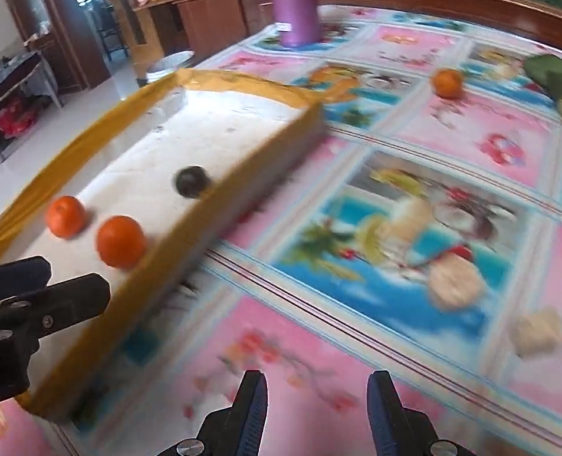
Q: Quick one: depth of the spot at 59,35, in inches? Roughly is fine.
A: roughly 109 inches
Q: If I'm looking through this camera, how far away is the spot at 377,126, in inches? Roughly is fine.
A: roughly 11 inches
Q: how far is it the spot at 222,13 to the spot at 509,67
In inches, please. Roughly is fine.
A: roughly 54 inches
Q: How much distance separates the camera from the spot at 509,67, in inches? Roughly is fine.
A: roughly 14 inches
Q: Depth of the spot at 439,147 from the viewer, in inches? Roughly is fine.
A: roughly 10 inches
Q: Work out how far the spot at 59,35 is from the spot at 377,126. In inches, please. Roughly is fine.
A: roughly 154 inches
